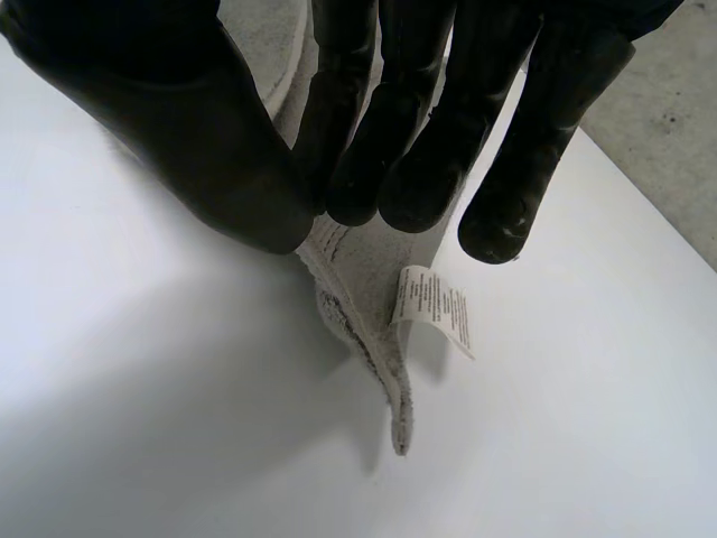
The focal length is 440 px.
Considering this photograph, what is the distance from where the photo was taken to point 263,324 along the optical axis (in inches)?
7.38

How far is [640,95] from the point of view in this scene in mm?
539

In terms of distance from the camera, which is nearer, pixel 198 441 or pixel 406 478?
pixel 198 441

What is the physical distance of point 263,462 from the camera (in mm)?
161

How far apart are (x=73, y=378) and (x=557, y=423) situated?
0.783ft

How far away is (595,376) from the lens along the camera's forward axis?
28.7cm

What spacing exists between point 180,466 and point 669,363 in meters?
0.365

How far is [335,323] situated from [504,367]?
0.114 metres

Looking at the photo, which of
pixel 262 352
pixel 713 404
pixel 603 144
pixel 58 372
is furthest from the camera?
pixel 603 144

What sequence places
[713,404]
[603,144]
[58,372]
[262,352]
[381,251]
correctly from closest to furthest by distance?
[58,372]
[262,352]
[381,251]
[713,404]
[603,144]

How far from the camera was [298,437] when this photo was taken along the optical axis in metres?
0.172

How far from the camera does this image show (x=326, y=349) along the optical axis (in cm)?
19.5

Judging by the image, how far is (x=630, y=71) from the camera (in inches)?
21.23

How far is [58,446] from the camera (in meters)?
0.137

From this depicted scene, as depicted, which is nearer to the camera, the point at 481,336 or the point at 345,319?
the point at 345,319

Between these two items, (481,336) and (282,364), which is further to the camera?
(481,336)

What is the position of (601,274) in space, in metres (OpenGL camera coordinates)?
(0.209, -0.007, -0.371)

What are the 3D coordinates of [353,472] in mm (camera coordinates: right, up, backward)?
(0, -83, -176)

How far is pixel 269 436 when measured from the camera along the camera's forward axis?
16.7 centimetres

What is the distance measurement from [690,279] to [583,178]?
0.159m

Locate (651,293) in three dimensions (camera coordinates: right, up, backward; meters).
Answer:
(0.273, -0.026, -0.402)
